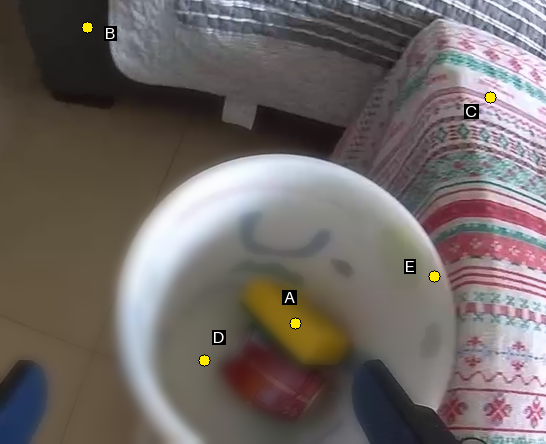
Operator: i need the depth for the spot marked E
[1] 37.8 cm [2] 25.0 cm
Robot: 2
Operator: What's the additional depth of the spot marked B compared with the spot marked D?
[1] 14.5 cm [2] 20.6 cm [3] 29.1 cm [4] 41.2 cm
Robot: 1
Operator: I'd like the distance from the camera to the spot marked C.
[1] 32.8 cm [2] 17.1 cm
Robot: 1
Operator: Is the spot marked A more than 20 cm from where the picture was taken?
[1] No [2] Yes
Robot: 2
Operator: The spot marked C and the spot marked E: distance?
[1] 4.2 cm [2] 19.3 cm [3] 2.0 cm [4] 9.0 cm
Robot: 2
